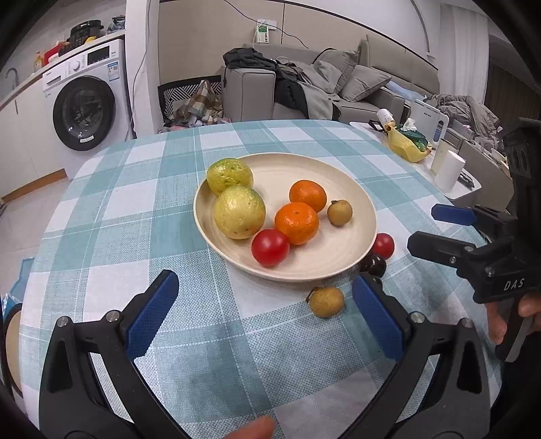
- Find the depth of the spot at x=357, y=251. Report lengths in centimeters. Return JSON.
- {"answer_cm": 20.6}
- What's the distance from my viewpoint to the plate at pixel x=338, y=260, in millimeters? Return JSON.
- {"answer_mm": 208}
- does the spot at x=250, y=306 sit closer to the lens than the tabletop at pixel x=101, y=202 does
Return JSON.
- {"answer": true}
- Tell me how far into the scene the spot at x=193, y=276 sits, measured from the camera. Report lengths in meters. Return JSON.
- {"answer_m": 0.195}
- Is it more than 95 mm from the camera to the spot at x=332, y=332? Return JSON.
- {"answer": true}
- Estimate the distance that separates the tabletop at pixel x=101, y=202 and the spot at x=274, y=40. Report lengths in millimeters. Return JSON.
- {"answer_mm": 1925}
